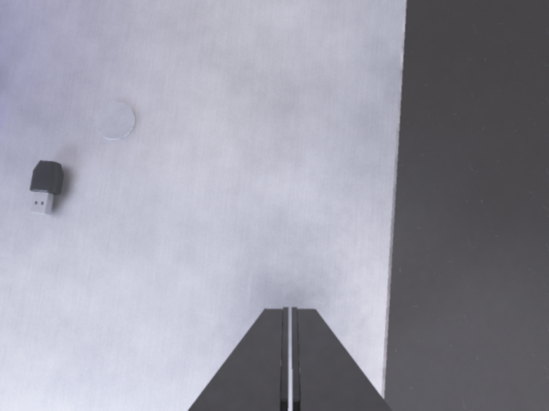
the plug at (x=45, y=186) alignment move from the tool axis: Left: 13.3cm, then up: 1.2cm
point (x=197, y=184) offset left or right of the fingertips: Left: 5.2cm
lateral and vertical end effector move to point (x=196, y=351): Left: 4.8cm, then down: 7.0cm
gripper tip distance to point (x=89, y=325): 14.8cm
Up/down (gripper camera) from the gripper's centerline to point (x=197, y=184): Up
the plug at (x=45, y=186) along-axis distance ahead of gripper: 10.5cm
